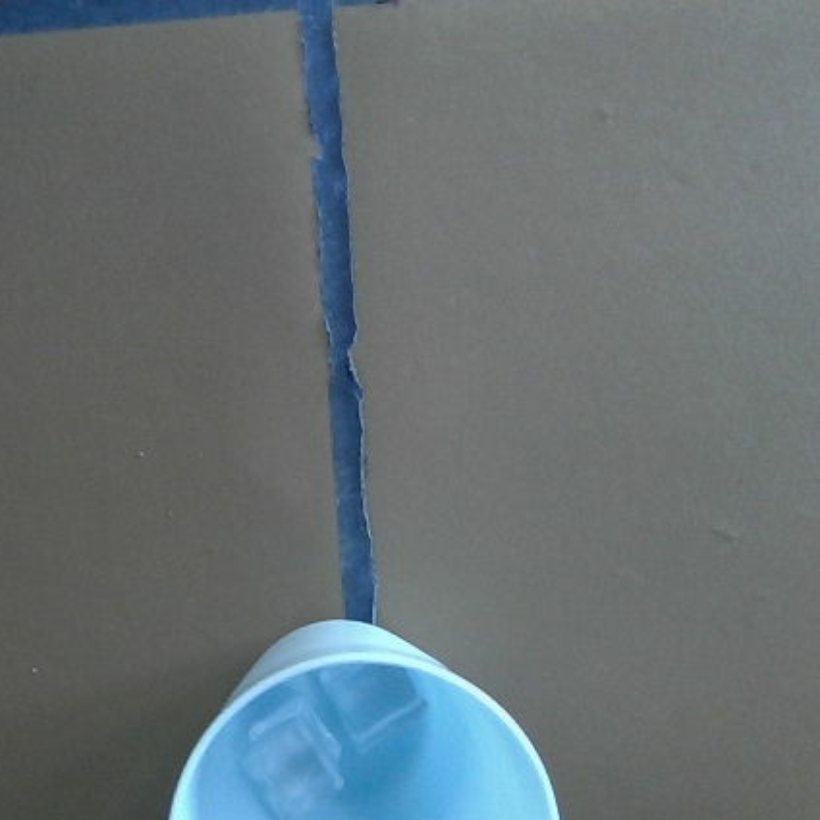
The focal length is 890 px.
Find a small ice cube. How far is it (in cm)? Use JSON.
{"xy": [290, 761], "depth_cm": 25.2}
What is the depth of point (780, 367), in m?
0.255
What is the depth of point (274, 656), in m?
0.231
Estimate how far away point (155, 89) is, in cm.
25.2
